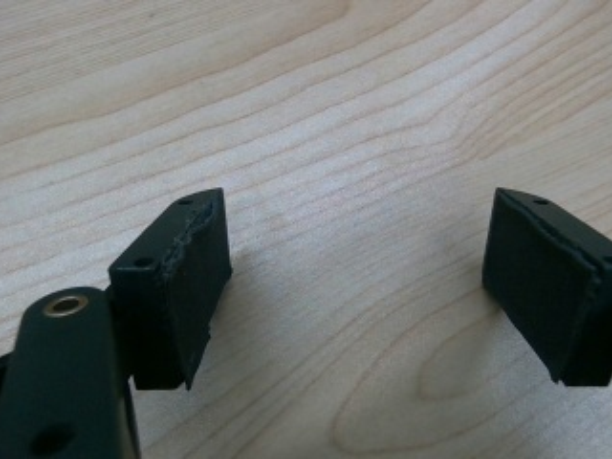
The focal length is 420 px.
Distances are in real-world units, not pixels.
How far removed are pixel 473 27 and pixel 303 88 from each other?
6.6 cm

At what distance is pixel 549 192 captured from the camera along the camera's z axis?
0.370ft

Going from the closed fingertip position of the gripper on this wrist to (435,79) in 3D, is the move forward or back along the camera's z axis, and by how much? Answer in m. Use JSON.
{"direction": "forward", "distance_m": 0.025}

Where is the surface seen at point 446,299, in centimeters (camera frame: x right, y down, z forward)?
(3.5, 1.7, 10.2)

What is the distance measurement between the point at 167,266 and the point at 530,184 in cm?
9.9

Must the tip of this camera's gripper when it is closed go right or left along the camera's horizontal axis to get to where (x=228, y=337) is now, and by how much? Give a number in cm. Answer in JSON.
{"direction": "left", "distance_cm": 3.0}

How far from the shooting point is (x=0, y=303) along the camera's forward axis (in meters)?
0.107

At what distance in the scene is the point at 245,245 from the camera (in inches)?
4.36

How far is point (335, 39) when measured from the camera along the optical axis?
0.466ft

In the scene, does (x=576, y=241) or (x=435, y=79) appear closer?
(x=576, y=241)

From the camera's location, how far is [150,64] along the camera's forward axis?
140mm

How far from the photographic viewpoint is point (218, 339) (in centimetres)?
10.0

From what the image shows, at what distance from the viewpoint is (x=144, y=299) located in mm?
67

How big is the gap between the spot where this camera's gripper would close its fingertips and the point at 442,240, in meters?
0.026

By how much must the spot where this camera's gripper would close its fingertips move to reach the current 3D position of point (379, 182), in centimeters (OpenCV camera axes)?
(1.0, -0.9, 1.0)

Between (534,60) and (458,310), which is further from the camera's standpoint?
(534,60)

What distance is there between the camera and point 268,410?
93mm

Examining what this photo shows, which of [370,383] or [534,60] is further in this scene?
[534,60]

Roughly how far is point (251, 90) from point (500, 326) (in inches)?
3.93

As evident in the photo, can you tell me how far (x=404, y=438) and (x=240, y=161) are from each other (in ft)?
0.274

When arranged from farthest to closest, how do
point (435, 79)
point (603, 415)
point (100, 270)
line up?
point (435, 79) → point (100, 270) → point (603, 415)

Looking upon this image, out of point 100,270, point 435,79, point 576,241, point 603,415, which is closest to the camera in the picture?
point 576,241

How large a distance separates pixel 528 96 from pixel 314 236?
3.29 inches

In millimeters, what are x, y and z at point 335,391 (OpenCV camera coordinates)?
(7, 37, 94)

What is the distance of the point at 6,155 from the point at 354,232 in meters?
0.104

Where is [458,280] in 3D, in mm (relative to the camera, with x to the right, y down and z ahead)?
(39, 13, 103)

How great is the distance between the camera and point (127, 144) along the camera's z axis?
126 mm
